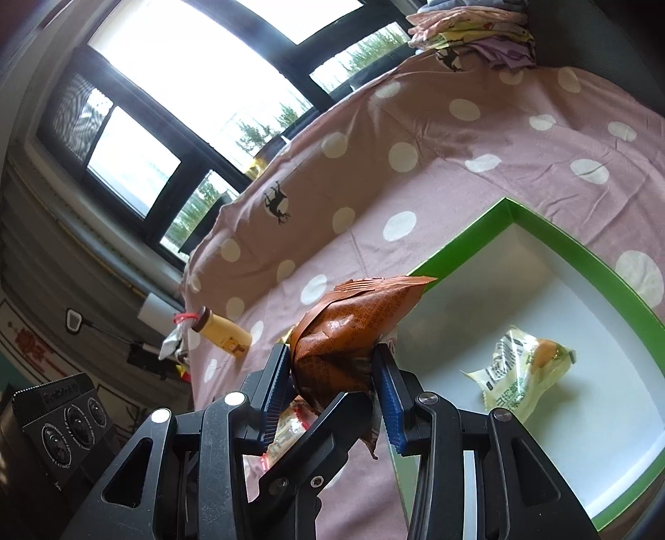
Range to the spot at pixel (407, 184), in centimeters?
47.5 centimeters

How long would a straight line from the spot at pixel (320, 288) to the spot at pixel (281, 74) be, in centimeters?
108.8 centimeters

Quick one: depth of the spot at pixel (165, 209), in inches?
46.0 inches

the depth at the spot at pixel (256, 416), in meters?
0.072 meters

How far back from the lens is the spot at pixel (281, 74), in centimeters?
88.7 centimeters

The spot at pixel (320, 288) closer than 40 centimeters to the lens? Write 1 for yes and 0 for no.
0

